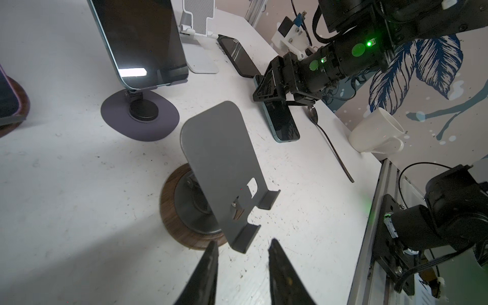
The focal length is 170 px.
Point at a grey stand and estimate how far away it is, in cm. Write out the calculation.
Location: (216, 141)
Edge pixels: (187, 120), (250, 244)
Apparent span = √((250 - 187)² + (244 - 120)²) = 139 px
Real span ≈ 9.8 cm
Depth = focal length × real span / apparent span = 170 × 9.8 / 139 = 12.0 cm
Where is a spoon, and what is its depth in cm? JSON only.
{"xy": [312, 111], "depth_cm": 45.4}
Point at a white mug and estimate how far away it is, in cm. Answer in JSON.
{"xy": [375, 135], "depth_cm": 43.6}
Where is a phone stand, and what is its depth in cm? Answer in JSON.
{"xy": [139, 113], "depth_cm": 21.1}
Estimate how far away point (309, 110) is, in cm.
44.9
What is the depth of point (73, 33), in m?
0.240
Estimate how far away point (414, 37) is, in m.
0.195
